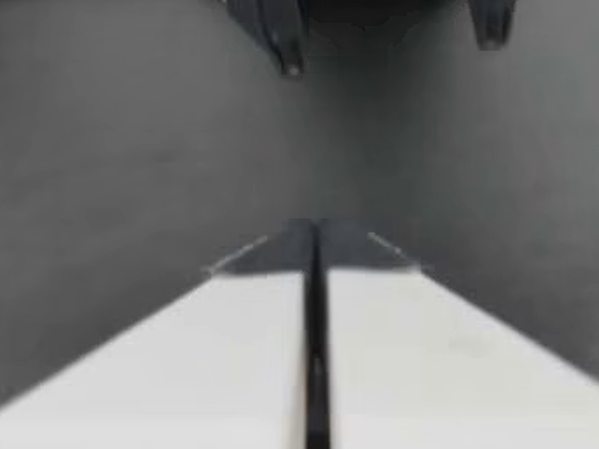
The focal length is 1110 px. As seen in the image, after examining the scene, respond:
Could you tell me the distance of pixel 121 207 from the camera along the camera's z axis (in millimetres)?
505

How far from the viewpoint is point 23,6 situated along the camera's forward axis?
61.6 centimetres

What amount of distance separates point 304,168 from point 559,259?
0.123m

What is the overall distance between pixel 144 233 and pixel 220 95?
0.305 ft

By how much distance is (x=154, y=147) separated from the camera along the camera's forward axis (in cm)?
53.0

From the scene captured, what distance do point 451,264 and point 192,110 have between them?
0.158 m

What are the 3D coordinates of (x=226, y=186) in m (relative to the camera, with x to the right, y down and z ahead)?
(-0.033, -0.017, 0.507)

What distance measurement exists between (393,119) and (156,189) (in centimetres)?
11.5

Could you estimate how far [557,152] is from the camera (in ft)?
1.636

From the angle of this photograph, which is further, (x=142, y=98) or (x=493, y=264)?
(x=142, y=98)

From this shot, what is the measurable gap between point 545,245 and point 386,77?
0.129 m

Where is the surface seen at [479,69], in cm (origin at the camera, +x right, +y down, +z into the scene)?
(8.7, -7.5, 54.2)

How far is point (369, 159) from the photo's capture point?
0.508 metres

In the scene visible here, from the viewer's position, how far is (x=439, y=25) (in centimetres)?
56.7

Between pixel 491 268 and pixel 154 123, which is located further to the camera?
pixel 154 123

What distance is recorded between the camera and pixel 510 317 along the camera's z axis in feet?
1.447

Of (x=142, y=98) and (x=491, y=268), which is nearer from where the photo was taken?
(x=491, y=268)

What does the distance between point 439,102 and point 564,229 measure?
0.097m

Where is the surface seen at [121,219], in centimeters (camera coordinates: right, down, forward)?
(-8.0, -0.2, 50.0)

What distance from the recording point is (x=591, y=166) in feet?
1.610

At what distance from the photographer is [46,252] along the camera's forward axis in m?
0.492
